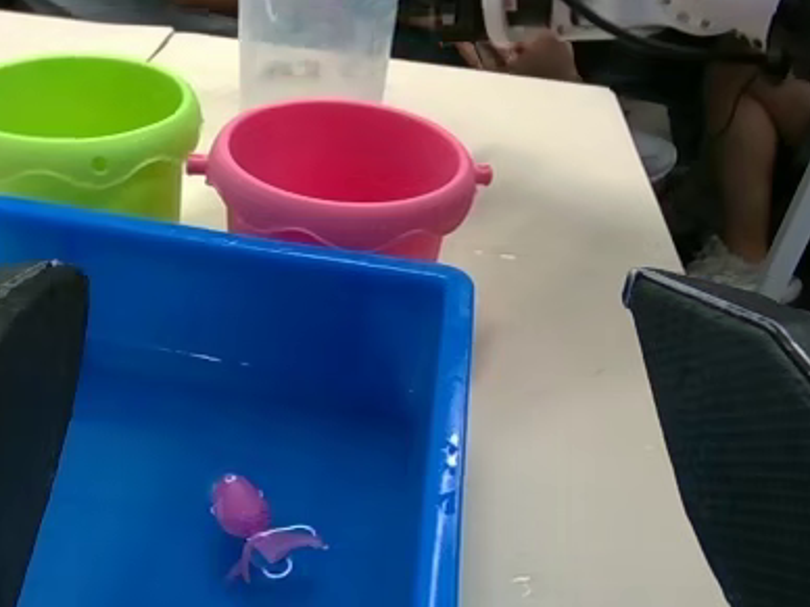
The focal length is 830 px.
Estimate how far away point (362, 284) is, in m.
0.305
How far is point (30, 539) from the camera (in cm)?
7.6
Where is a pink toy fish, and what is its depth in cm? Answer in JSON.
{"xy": [243, 512], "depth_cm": 27.0}
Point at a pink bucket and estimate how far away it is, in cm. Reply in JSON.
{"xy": [345, 174], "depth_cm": 41.8}
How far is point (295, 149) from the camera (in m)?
0.412
